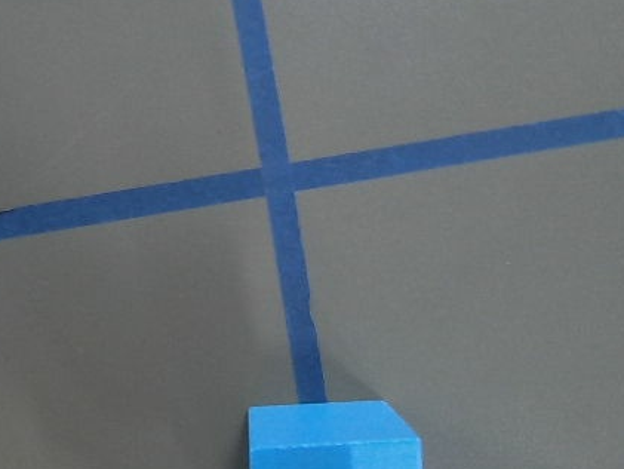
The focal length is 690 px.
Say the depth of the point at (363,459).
0.190 metres
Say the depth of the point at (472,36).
0.244 metres
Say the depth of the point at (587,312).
0.248 metres
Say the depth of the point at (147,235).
0.232 metres
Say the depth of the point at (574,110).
0.248 metres
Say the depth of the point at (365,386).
0.239 metres
